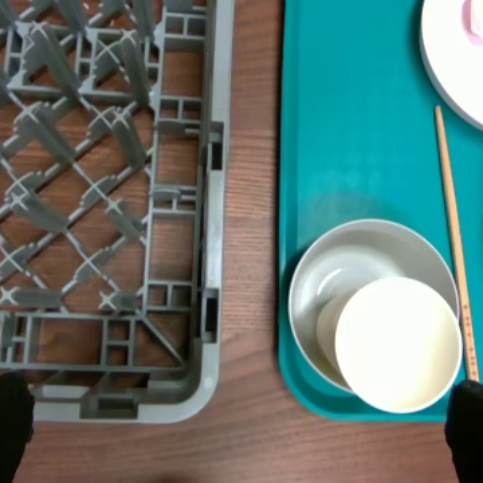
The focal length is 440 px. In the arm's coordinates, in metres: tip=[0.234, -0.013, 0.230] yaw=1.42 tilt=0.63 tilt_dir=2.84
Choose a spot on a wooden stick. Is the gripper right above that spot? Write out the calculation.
Wooden stick: pixel (438, 112)
Where the gripper would land: (211, 348)
Offset right in the picture ≈ 0.192 m
Offset up in the picture ≈ 0.189 m
Picture right, in the arm's axes = (cos(yaw), sin(yaw)) = (cos(1.42), sin(1.42)) = (0.150, 0.989)
Picture up, in the arm's axes = (-sin(yaw), cos(yaw)) = (-0.989, 0.150)
Move = offset right · picture right + offset up · picture up = 0.192 · (0.150, 0.989) + 0.189 · (-0.989, 0.150) = (-0.158, 0.218) m
Target = tip + move = (0.234, -0.013) + (-0.158, 0.218) = (0.076, 0.205) m
Distance to move = √((-0.158)² + 0.218²) = 0.269 m
Lined up (within 0.02 m)? 0.269 ≥ 0.02, so no
